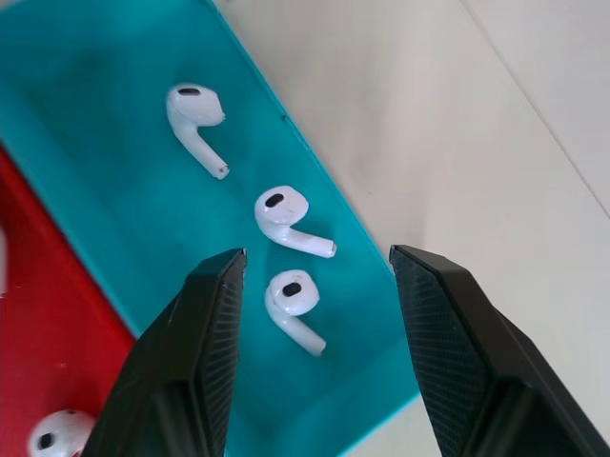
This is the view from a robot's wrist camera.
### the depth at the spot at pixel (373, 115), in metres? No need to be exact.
0.18 metres

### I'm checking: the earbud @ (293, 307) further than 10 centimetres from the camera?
Yes

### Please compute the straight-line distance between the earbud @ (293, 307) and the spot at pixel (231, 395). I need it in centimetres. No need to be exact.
7 centimetres

